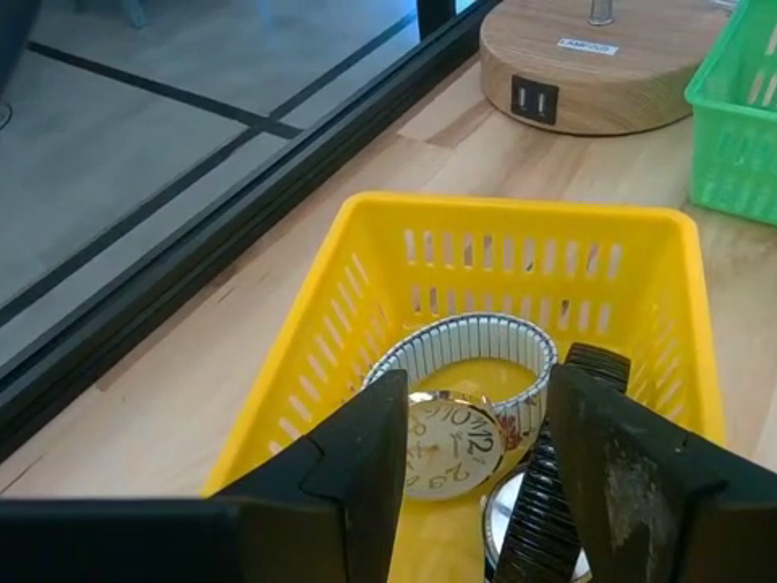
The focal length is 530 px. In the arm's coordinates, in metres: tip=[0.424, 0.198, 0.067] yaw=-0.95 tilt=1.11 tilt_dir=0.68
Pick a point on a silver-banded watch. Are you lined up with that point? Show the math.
Silver-banded watch: pixel (457, 436)
Spot straight below the gripper: (494, 499)
Gap right in the picture: about -0.009 m
Gap up in the picture: about 0.014 m
Picture right, in the arm's axes = (cos(yaw), sin(yaw)) = (cos(-0.95), sin(-0.95)) = (0.582, -0.813)
Picture up, in the arm's axes = (-sin(yaw), cos(yaw)) = (0.813, 0.582)
Move = gap right * picture right + gap up * picture up = -0.009 * (0.582, -0.813) + 0.014 * (0.813, 0.582) = (0.006, 0.015) m
New position = tip + move = (0.424, 0.198) + (0.006, 0.015) = (0.430, 0.213) m
Length of the move = sqrt(0.006^2 + 0.015^2) = 0.016 m
Lined up (within 0.02 m)? 0.016 < 0.02, so yes
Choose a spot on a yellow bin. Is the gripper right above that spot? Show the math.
Yellow bin: pixel (513, 227)
Spot straight below the gripper: (494, 499)
Gap right in the picture: about 0.014 m
Gap up in the picture: about 0.074 m
Picture right, in the arm's axes = (cos(yaw), sin(yaw)) = (cos(-0.95), sin(-0.95)) = (0.582, -0.813)
Picture up, in the arm's axes = (-sin(yaw), cos(yaw)) = (0.813, 0.582)
Move = gap right * picture right + gap up * picture up = 0.014 * (0.582, -0.813) + 0.074 * (0.813, 0.582) = (0.068, 0.032) m
New position = tip + move = (0.424, 0.198) + (0.068, 0.032) = (0.492, 0.230) m
Length of the move = sqrt(0.068^2 + 0.032^2) = 0.075 m
Lined up (within 0.02 m)? 0.075 >= 0.02, so no
